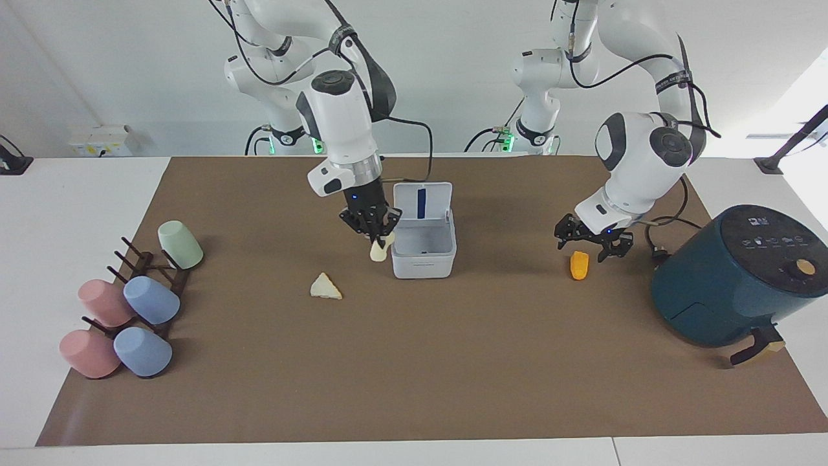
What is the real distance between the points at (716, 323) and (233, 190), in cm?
123.5
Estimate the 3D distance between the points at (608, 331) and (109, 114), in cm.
217.9
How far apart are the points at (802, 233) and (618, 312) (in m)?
0.372
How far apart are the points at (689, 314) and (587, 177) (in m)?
0.494
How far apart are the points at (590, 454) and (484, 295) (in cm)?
38.1
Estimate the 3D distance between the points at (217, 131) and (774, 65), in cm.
255.7
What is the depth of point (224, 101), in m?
1.773
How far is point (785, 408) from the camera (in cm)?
83.3
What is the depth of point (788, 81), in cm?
182.9
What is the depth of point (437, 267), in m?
0.946
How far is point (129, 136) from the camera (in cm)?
188.5
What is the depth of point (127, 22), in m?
1.490
